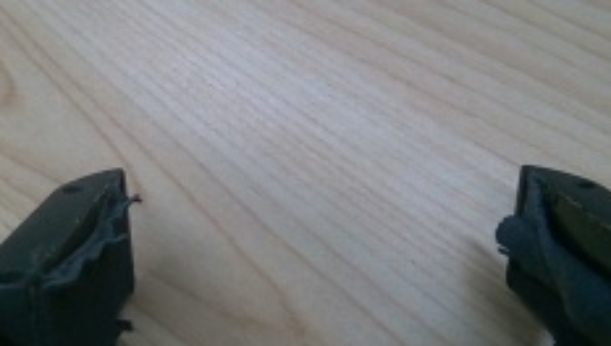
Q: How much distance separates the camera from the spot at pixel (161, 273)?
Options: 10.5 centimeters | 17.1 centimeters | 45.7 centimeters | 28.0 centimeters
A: 10.5 centimeters
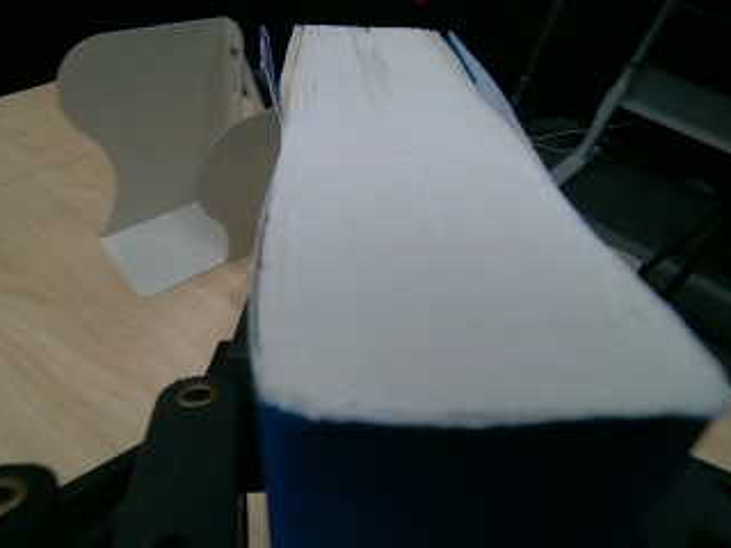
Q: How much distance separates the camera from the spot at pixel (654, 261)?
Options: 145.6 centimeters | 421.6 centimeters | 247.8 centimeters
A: 145.6 centimeters
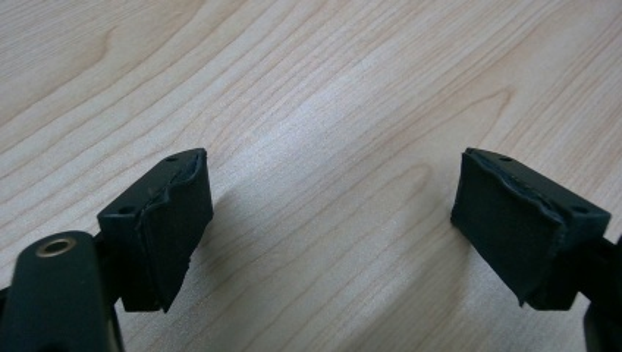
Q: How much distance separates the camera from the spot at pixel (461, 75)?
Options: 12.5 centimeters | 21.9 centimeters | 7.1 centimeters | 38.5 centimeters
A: 12.5 centimeters
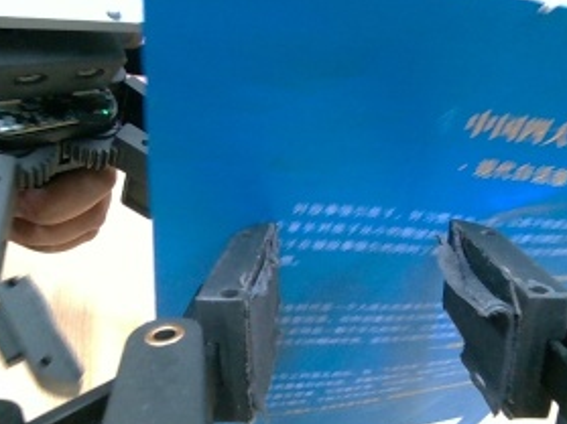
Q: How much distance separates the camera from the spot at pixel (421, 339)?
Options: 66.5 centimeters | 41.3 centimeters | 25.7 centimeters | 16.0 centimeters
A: 16.0 centimeters
